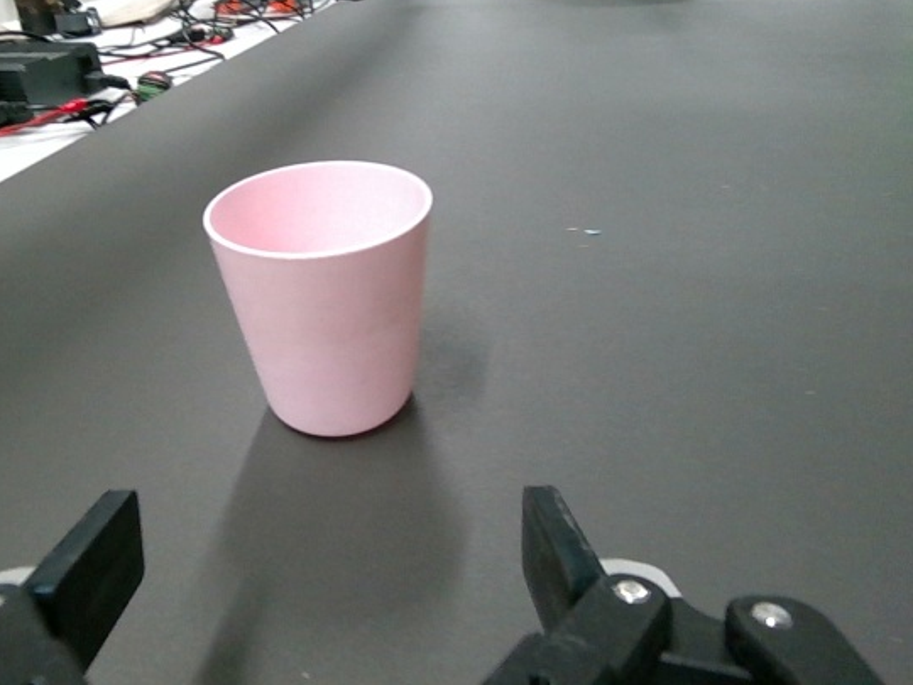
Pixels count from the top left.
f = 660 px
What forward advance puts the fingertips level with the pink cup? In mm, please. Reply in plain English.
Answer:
Only counting the approach direction, the pink cup is forward of the fingertip plane by 45mm.
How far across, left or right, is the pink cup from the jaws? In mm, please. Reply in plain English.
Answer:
The side offset from the fingertips to the pink cup works out to 6mm to the left.
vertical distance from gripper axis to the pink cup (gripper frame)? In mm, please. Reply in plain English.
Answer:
On the wrist cam picture, the pink cup is away from where the fingers aim, vertically, by 45mm up.
